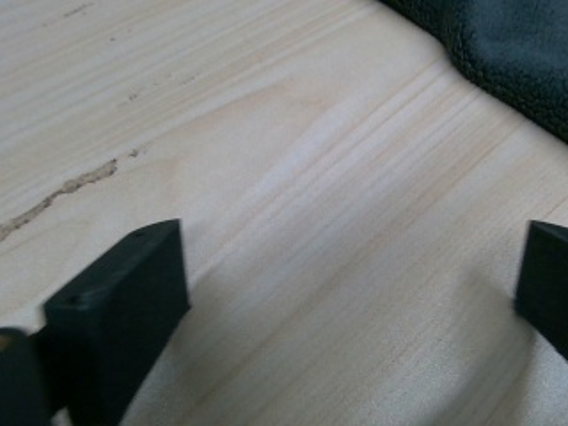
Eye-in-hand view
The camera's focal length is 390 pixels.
the spot at pixel (256, 327) camera distance (m):
0.098
camera range to the spot at pixel (503, 183) (m):
0.112
est. distance the spot at pixel (256, 327) to the spot at pixel (535, 61) (m):
0.114
the spot at pixel (535, 61) camera distance (m):
0.112
depth reading for the spot at pixel (260, 134) (m):
0.127
sensor-to-spot at pixel (252, 183) distance (m):
0.119
